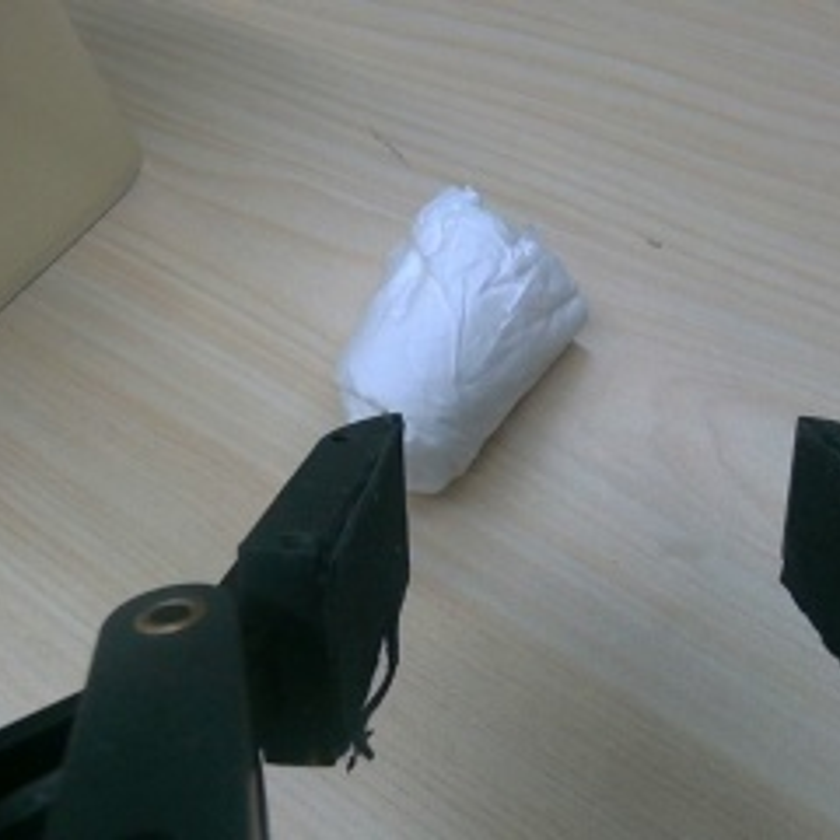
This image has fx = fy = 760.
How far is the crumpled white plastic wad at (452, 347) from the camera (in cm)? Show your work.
Physical size ≈ 3.8 cm
Edges: (382, 288), (516, 400)
Size in pixels = sqrt((516 - 382)^2 + (400 - 288)^2) = 175 px
Distance = focal length * physical size / size in pixels = 760 * 3.8 / 175 = 16.5 cm
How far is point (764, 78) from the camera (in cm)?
24.4
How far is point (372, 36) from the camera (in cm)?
26.8
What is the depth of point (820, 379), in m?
0.19
